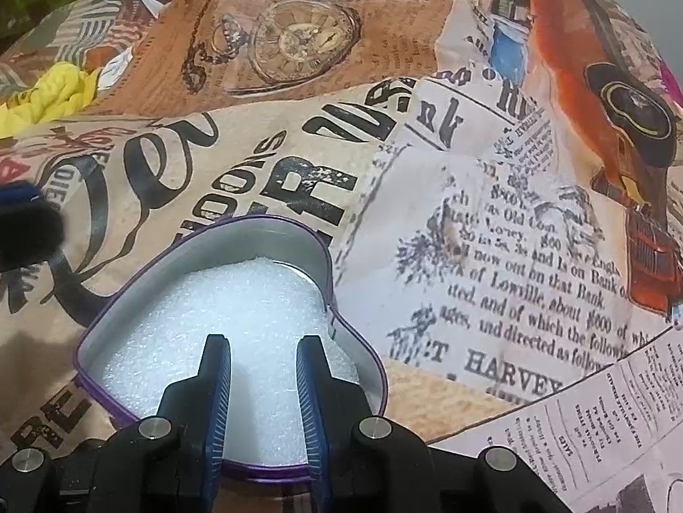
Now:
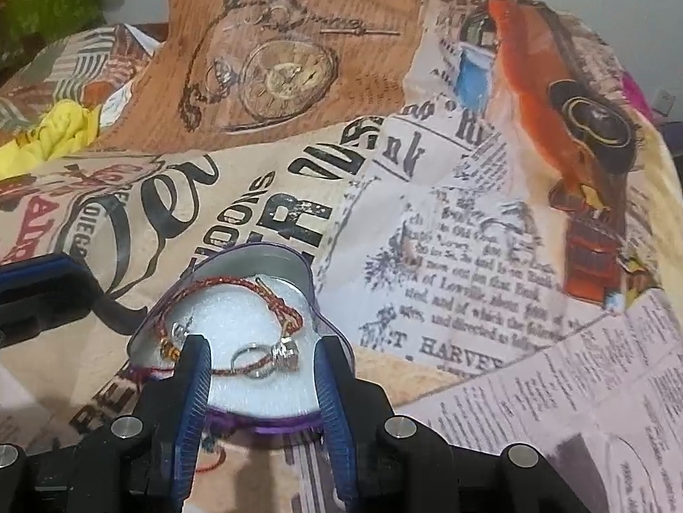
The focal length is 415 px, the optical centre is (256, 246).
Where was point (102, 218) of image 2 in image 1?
[76, 183]
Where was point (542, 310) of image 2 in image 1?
[605, 320]
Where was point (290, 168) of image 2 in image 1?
[306, 128]
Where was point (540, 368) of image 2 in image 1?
[602, 392]
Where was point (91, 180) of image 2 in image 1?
[75, 142]
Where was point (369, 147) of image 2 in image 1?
[400, 109]
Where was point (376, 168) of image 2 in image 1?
[409, 134]
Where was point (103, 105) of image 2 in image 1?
[103, 68]
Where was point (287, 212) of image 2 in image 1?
[300, 179]
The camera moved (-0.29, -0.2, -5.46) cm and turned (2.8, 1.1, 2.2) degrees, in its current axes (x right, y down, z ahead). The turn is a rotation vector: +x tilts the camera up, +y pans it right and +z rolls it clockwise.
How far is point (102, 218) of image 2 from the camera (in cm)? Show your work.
In image 1: (76, 183)
Lens distortion: too large to triangulate
Depth: about 28.7 cm
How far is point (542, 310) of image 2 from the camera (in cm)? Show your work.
In image 1: (605, 320)
Lens distortion: too large to triangulate
Depth: about 19.6 cm
